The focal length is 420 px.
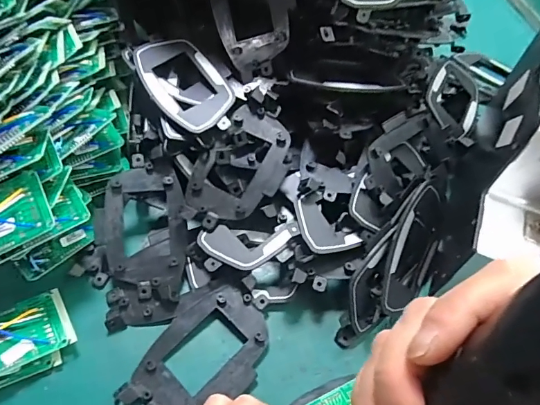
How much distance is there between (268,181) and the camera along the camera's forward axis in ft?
1.088

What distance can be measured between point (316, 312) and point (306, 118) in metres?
0.161

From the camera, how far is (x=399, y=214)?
1.010 feet

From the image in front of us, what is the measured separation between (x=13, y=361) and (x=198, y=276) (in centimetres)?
13.6

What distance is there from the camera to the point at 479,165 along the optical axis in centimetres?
38.3

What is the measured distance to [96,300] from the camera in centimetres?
31.3

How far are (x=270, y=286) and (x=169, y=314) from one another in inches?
3.16

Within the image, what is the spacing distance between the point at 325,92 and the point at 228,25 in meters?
0.102

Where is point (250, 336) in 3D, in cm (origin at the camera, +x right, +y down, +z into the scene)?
(-1.4, 9.9, 29.9)

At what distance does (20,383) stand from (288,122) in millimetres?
279

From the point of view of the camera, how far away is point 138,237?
1.146ft

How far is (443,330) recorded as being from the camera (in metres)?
0.130

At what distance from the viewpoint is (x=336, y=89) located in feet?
1.144

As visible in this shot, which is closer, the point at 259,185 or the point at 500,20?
the point at 259,185

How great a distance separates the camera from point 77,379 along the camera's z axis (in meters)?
0.279

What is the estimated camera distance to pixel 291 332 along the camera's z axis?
1.032 feet

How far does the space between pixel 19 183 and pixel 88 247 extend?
79 millimetres

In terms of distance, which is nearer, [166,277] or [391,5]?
[166,277]

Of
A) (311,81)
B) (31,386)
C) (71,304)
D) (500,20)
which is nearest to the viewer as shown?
(31,386)

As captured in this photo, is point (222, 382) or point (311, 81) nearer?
point (222, 382)

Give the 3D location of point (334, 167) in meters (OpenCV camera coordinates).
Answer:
(0.053, -0.029, 0.355)

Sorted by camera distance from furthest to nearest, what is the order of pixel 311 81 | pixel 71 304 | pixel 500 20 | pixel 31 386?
pixel 500 20 > pixel 311 81 > pixel 71 304 > pixel 31 386

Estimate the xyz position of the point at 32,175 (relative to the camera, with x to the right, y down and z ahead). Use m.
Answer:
(-0.163, -0.018, 0.281)
